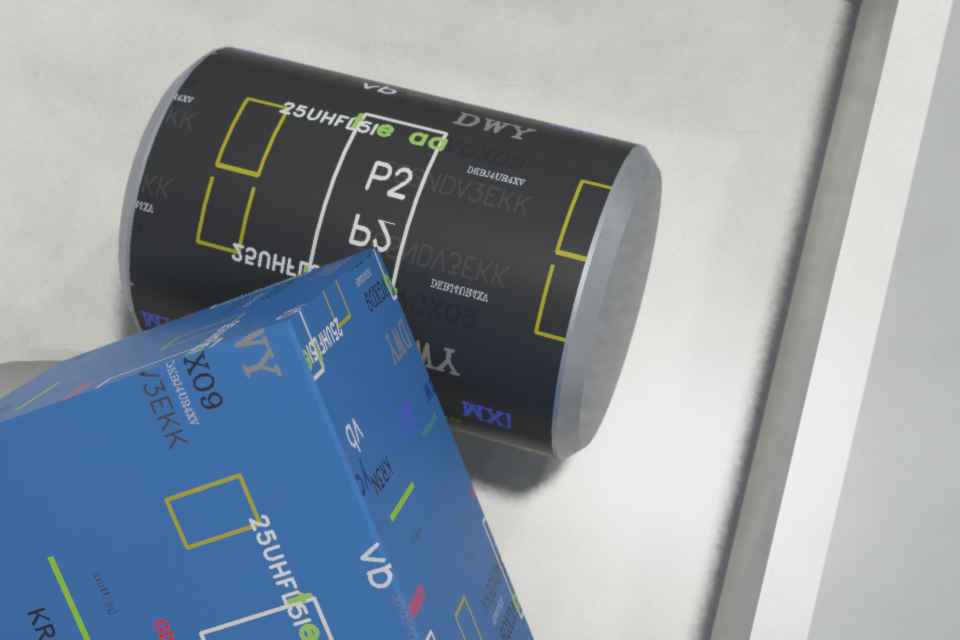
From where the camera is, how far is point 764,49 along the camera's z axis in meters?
0.46

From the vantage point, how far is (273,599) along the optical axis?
0.30 metres

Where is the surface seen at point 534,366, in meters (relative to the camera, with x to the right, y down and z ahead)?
(0.011, 0.010, 0.348)

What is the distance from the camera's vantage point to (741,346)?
0.44 m

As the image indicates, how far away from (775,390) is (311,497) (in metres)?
0.17

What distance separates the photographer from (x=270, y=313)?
30.4 cm

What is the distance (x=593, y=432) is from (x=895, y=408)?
0.329ft

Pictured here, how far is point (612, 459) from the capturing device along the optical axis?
437 mm

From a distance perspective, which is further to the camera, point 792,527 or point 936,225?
point 936,225

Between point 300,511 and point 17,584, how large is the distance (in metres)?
0.06

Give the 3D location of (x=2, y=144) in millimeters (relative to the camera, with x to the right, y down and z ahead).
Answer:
(-131, -48, 456)

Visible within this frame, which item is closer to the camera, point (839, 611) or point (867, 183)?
point (867, 183)

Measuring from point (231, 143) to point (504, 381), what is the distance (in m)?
0.08

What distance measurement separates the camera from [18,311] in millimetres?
448

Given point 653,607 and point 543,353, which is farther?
point 653,607

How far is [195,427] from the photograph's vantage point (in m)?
0.29

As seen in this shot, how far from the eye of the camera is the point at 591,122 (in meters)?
0.45
